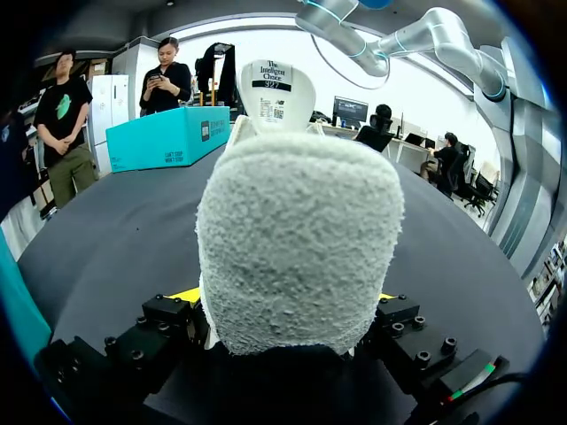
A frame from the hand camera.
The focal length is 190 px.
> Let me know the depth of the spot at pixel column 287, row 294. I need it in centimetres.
4.9 centimetres
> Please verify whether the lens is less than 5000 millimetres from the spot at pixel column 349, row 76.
yes
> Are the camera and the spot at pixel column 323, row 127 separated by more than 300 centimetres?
no
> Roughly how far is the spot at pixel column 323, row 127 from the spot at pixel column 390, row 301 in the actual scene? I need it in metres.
2.667 metres
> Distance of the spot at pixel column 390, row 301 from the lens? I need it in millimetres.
70 millimetres
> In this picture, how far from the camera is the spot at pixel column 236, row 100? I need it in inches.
79.0 inches
